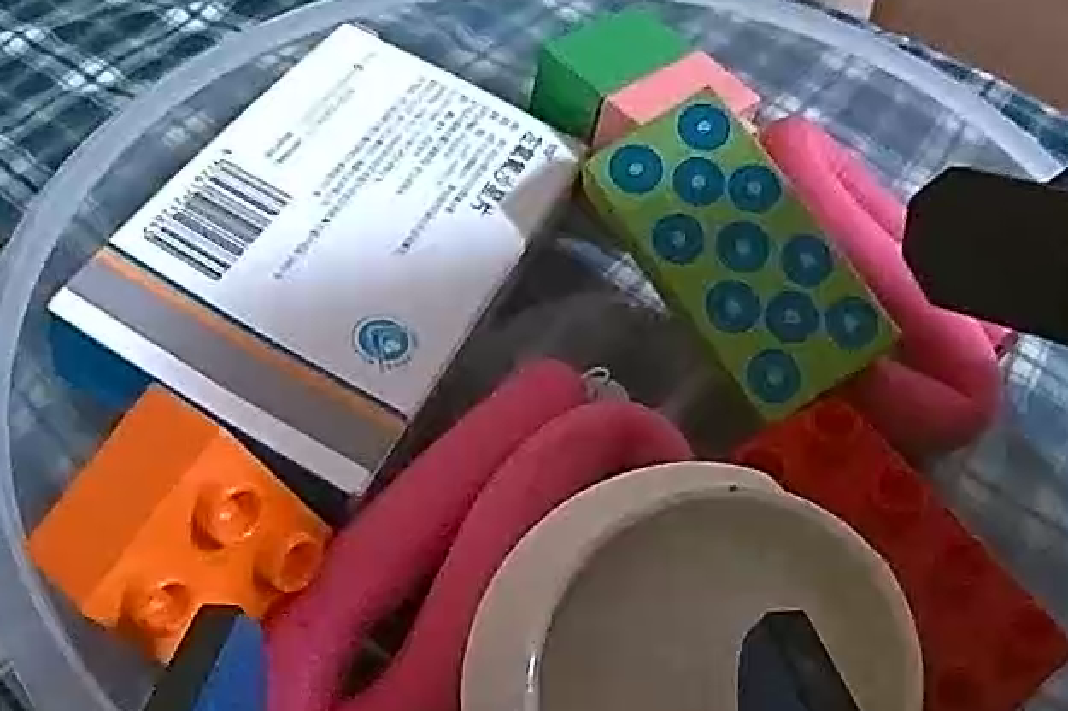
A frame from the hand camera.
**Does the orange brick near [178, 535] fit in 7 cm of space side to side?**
yes

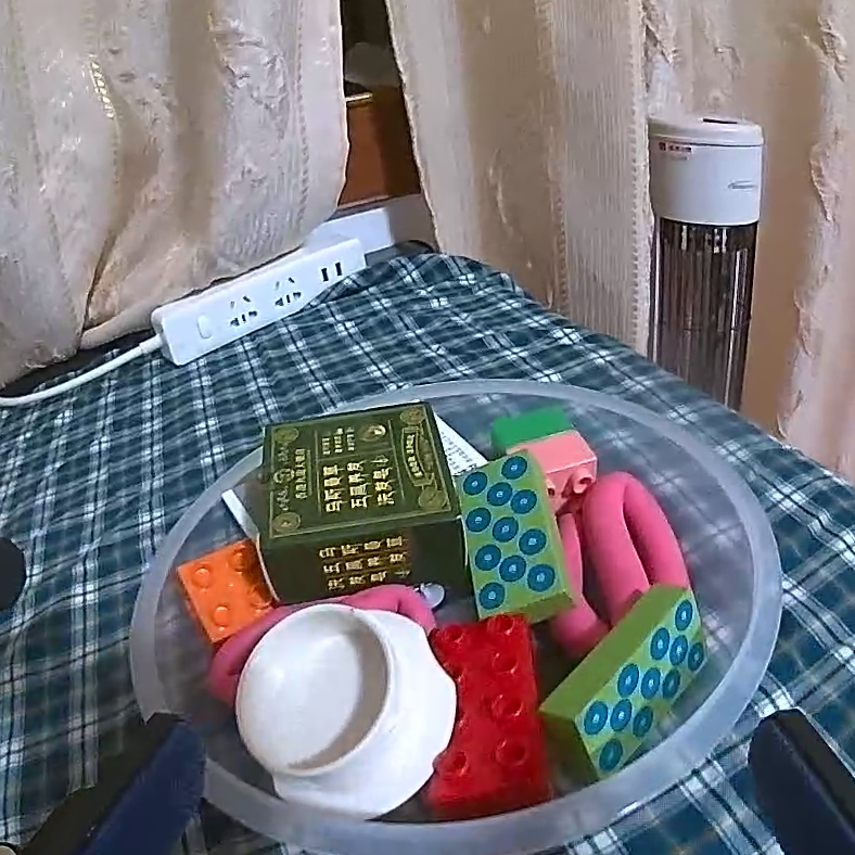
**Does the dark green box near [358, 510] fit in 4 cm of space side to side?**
no

